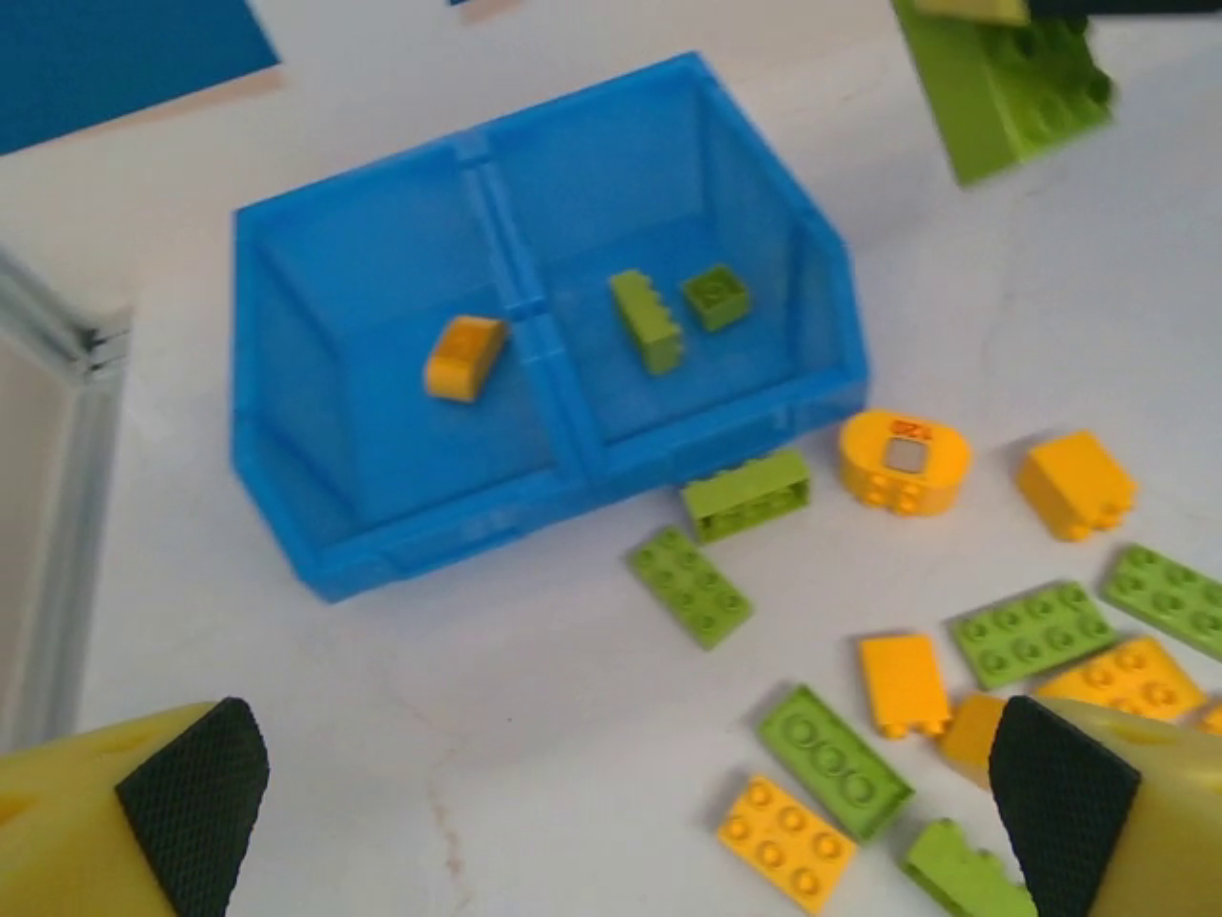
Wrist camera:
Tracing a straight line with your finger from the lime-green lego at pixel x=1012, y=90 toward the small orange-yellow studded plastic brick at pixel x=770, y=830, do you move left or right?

left

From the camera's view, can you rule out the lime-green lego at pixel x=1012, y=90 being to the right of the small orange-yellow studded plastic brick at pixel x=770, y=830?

no

